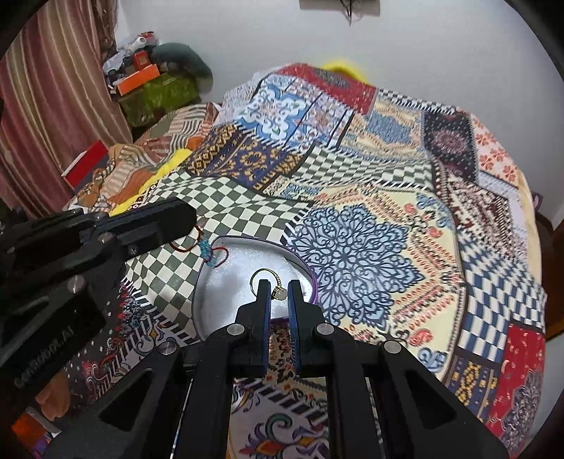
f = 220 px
Query: From the spot at (x=350, y=199), how far is the spot at (x=347, y=144), in m? Just the number.
Result: 0.185
Query: From the spot at (x=434, y=329), how far is the spot at (x=156, y=108), in m? Just the number.
Result: 1.330
Query: From the spot at (x=335, y=328), how far is the spot at (x=323, y=377), in m? Just the number.
Result: 0.074
